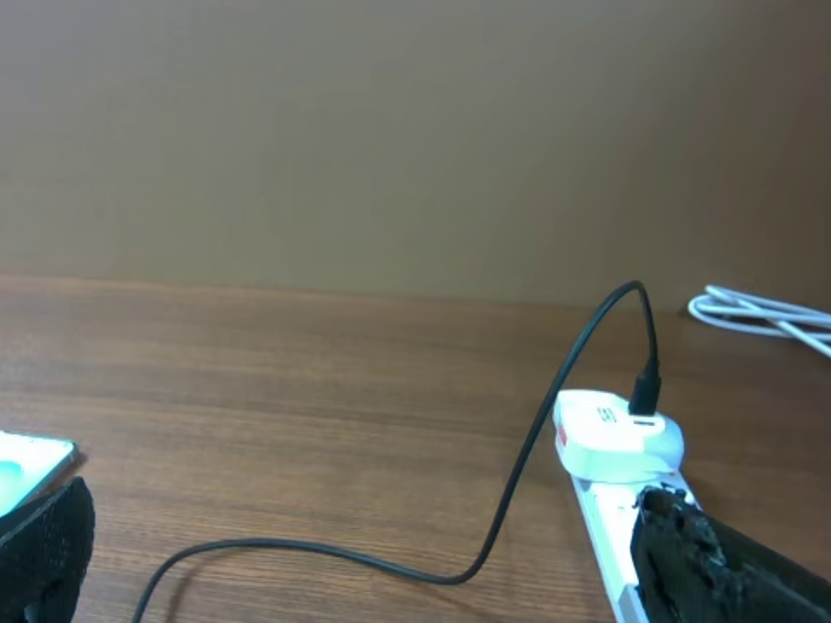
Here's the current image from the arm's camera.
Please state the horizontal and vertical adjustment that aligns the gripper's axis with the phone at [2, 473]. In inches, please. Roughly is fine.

left 9 inches, then down 7 inches

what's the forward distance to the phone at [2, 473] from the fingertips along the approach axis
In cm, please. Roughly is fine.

21 centimeters

